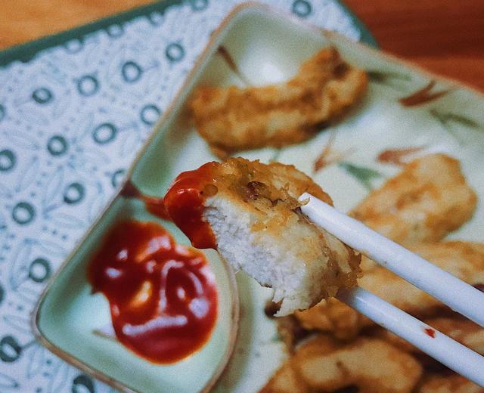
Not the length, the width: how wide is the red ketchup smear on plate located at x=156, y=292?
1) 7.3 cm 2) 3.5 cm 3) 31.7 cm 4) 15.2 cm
2
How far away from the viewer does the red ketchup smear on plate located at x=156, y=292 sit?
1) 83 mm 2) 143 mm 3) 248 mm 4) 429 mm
3
